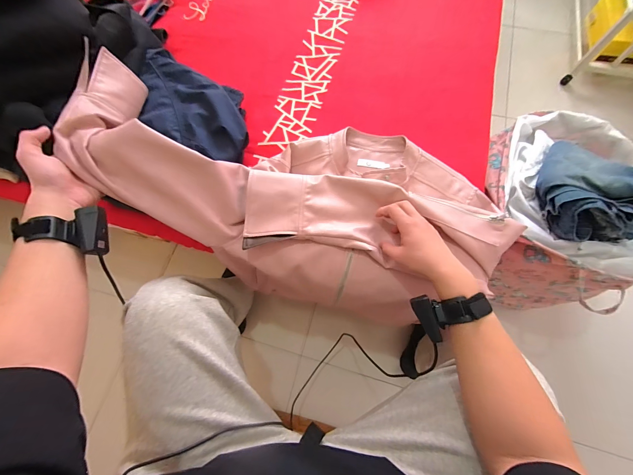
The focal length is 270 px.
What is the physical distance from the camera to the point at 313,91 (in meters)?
0.688

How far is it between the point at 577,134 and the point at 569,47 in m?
0.887

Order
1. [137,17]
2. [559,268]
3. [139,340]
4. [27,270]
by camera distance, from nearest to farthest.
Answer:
[27,270] < [139,340] < [559,268] < [137,17]

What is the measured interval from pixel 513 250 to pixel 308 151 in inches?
21.68

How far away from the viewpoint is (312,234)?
1.662 feet

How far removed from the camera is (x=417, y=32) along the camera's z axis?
711 millimetres

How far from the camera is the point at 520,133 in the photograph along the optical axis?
72.3cm

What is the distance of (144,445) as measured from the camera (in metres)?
0.404

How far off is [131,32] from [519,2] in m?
1.872

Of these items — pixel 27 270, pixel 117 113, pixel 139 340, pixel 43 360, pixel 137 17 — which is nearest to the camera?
pixel 43 360

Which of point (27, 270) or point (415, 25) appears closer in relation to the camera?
point (27, 270)

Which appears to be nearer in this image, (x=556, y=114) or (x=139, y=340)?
(x=139, y=340)

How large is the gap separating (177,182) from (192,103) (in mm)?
222

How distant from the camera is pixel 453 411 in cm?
40.0

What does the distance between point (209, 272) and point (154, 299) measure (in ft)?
2.152

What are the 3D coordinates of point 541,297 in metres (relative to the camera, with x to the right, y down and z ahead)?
(0.655, 0.175, 0.783)

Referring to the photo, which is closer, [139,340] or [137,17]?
[139,340]

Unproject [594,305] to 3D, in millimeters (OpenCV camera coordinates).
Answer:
(846, 207, 819)

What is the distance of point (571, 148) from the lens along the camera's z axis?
0.657 meters

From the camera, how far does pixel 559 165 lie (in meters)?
0.614

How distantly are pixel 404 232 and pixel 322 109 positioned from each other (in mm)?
396

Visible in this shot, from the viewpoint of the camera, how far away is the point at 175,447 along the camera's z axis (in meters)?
0.407

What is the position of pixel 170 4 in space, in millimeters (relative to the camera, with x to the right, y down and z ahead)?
(-457, -728, 840)
